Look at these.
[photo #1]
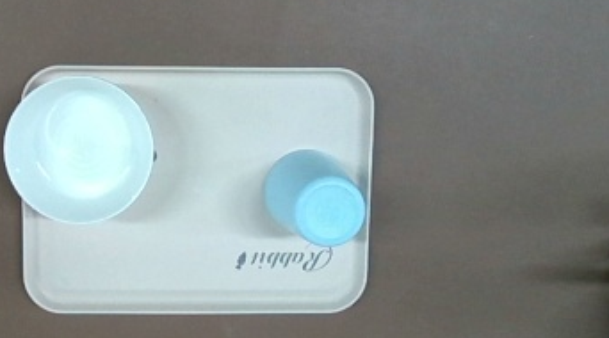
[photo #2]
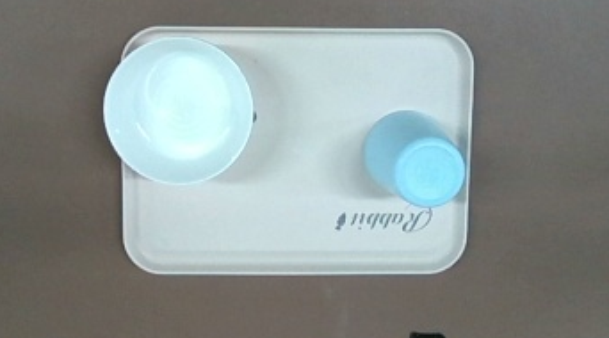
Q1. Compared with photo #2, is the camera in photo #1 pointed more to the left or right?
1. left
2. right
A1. 2. right

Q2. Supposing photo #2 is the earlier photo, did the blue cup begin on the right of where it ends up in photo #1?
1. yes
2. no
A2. 1. yes

